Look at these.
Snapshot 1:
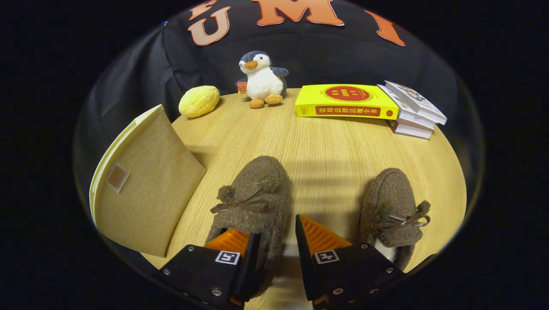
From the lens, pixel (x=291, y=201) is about 8 inches away.
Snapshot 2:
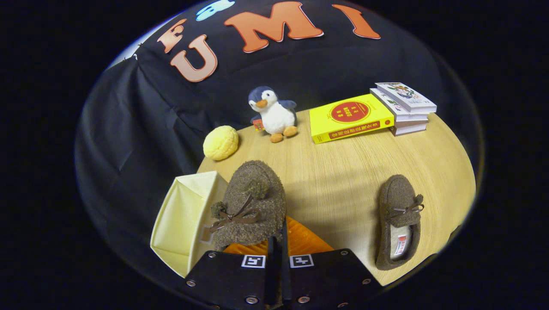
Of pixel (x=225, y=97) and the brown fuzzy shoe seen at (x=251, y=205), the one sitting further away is pixel (x=225, y=97).
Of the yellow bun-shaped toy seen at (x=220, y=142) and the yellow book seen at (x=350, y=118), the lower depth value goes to the yellow book.
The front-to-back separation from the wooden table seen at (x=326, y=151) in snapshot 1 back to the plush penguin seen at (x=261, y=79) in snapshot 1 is 4 inches.
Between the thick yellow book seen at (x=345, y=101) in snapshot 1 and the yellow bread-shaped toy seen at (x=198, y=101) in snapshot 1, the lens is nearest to the thick yellow book.
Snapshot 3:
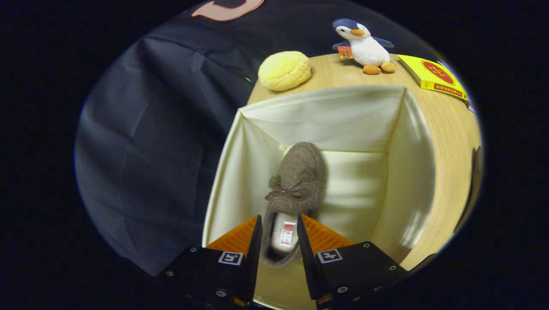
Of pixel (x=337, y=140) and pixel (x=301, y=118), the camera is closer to pixel (x=301, y=118).
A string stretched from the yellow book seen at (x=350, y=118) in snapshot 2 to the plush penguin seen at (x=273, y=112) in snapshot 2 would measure 10 inches.
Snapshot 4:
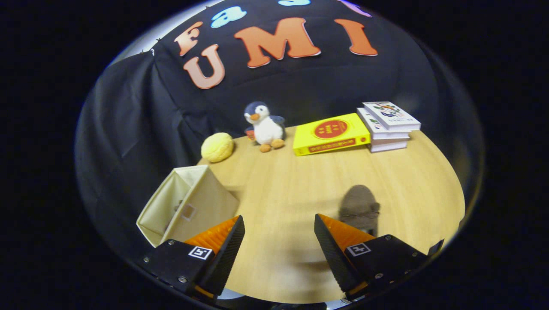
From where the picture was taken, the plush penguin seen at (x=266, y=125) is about 21 inches away.
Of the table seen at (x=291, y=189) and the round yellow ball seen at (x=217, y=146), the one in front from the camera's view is the table.
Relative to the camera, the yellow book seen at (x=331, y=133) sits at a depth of 18 inches.
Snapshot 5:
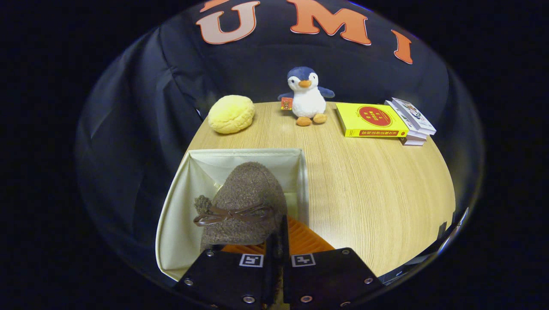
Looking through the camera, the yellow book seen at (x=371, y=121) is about 15 inches away.
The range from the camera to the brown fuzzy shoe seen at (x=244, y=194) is 6 inches.
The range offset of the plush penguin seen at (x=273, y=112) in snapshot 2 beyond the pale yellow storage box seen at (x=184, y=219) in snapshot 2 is 6 inches.
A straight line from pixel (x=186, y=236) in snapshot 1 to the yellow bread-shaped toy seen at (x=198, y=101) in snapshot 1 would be 18 inches long.
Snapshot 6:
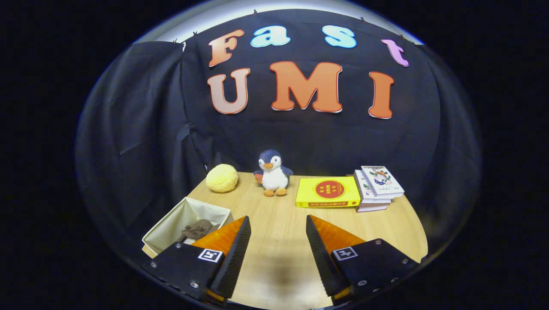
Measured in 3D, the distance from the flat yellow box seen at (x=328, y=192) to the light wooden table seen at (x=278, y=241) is 12 inches.
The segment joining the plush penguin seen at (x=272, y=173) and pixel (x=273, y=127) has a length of 12 inches.
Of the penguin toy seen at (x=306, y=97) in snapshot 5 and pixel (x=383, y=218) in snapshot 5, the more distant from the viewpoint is the penguin toy seen at (x=306, y=97) in snapshot 5.
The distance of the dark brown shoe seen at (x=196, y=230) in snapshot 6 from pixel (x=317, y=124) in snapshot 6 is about 30 inches.
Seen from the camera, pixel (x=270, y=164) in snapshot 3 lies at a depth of 10 inches.
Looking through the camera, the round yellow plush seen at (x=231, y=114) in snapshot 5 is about 16 inches away.
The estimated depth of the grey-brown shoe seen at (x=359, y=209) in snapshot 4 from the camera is 8 inches.
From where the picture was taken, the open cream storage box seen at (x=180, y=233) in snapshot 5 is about 7 inches away.
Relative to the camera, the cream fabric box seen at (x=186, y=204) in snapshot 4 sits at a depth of 9 inches.
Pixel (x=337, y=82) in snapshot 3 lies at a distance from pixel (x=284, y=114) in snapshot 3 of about 11 inches.
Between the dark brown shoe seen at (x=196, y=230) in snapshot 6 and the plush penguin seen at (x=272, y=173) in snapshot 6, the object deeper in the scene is the plush penguin.
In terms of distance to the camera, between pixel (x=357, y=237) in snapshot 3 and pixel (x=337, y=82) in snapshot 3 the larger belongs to pixel (x=337, y=82) in snapshot 3.
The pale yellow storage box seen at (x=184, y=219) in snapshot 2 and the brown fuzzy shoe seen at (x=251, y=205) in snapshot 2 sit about 13 inches from each other.
